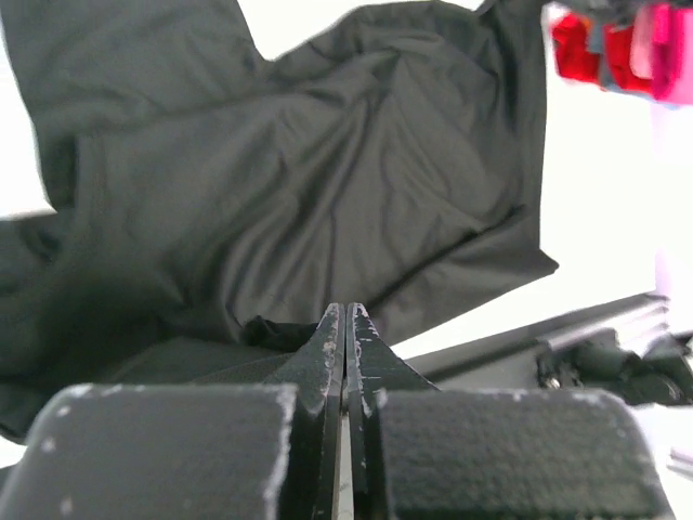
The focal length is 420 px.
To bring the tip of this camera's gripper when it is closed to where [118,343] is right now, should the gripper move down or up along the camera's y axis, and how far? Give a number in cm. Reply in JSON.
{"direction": "down", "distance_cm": 3.7}

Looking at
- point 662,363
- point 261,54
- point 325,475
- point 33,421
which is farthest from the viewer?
point 662,363

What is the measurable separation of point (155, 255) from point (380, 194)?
0.655 feet

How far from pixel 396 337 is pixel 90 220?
269 mm

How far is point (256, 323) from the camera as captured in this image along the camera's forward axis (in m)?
0.311

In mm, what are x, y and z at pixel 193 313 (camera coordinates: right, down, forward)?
(-105, 38, 288)

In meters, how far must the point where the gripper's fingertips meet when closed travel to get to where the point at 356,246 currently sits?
0.228

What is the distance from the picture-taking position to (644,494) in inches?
1.13

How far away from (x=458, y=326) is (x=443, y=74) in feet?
0.859

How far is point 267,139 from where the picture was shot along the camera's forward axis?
325mm

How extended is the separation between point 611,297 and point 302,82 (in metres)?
0.579

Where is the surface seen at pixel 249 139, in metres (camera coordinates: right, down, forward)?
(-0.074, -0.089, 0.317)

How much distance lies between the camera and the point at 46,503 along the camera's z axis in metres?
0.029

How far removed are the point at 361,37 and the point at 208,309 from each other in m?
0.263

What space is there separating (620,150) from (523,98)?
0.853ft

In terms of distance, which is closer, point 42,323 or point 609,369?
point 42,323

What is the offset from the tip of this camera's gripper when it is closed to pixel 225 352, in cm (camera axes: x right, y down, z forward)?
(-7.5, 4.2, 11.7)

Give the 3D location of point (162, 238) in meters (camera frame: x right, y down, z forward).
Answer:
(-0.123, -0.013, 0.281)

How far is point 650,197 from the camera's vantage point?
0.717 metres

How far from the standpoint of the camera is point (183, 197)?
29.1 cm

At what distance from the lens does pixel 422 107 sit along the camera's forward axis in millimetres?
410

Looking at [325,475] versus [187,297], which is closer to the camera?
[325,475]

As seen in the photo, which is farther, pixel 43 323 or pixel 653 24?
pixel 653 24

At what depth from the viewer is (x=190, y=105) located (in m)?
0.294

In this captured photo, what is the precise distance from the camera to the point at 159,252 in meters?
0.279

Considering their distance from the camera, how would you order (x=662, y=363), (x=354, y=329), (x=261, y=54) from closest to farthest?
(x=354, y=329) < (x=261, y=54) < (x=662, y=363)

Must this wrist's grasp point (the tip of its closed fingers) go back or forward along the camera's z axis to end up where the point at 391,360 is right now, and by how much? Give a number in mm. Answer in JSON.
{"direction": "back", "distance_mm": 57}
